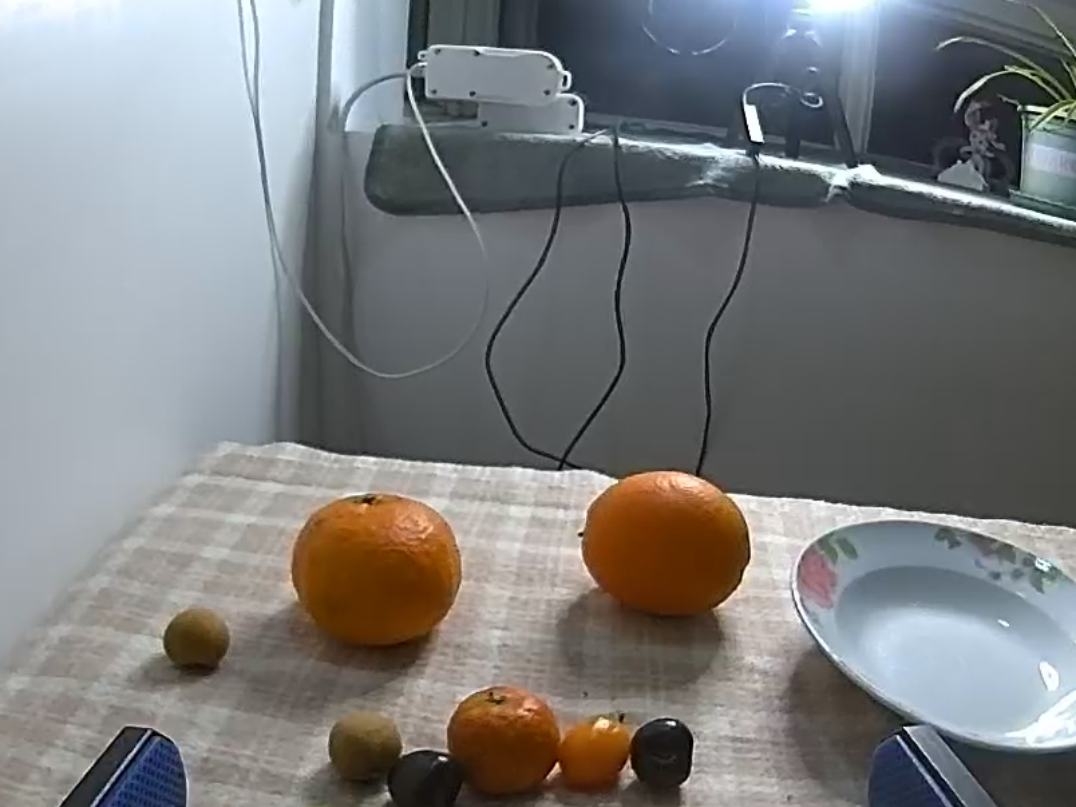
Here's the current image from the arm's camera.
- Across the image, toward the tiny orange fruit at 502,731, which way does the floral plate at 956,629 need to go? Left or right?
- left
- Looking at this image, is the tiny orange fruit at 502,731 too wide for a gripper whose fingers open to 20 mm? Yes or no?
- yes
